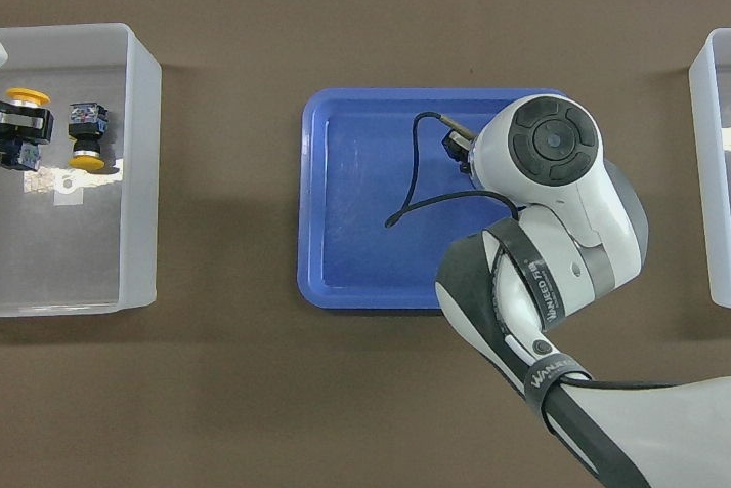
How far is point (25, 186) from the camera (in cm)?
87.9
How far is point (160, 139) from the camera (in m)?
0.88
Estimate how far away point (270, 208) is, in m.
0.88
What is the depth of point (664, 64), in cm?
90.5
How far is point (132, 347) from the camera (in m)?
0.85
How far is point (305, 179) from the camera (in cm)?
85.5
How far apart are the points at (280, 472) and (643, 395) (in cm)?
53.7
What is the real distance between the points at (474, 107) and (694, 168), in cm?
28.9
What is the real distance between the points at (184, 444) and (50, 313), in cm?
22.9
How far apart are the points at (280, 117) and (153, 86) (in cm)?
15.5
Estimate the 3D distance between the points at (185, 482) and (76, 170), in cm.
39.9
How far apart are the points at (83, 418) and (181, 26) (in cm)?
49.4
